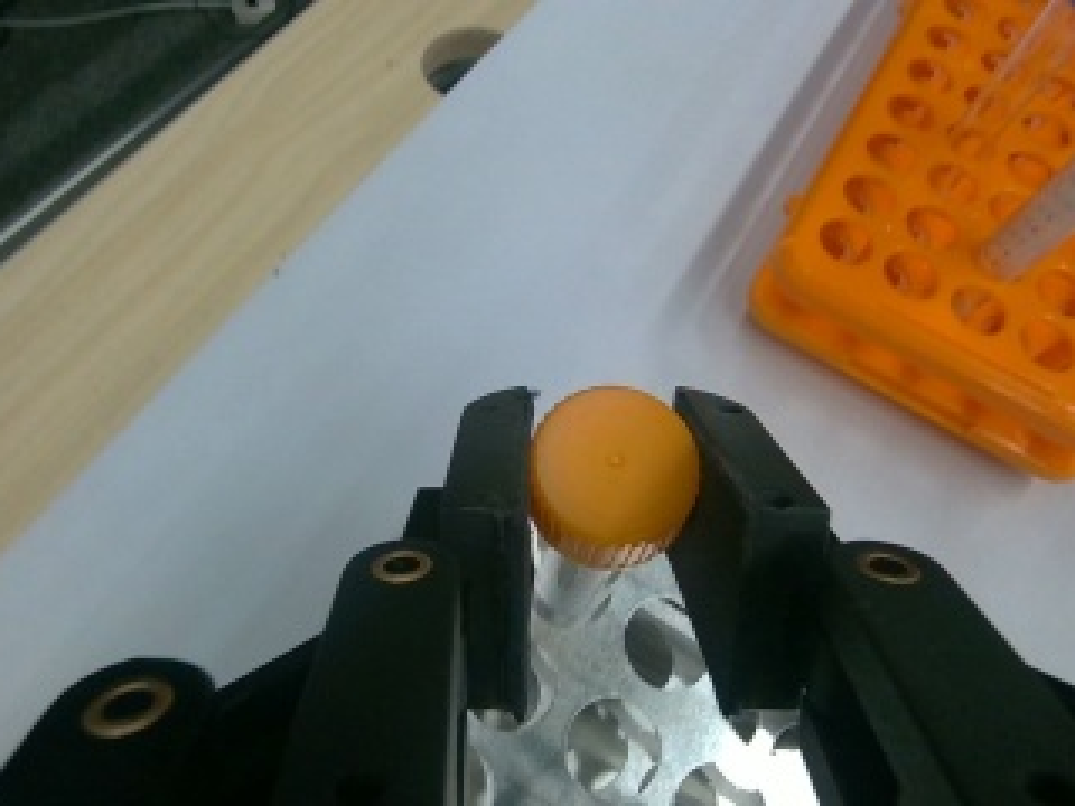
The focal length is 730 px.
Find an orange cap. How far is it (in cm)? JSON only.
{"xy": [616, 448], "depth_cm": 9.0}
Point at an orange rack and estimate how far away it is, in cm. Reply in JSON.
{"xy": [1036, 361], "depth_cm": 22.5}
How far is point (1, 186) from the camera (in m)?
1.066
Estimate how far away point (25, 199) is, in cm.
106.1
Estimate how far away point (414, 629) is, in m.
0.063
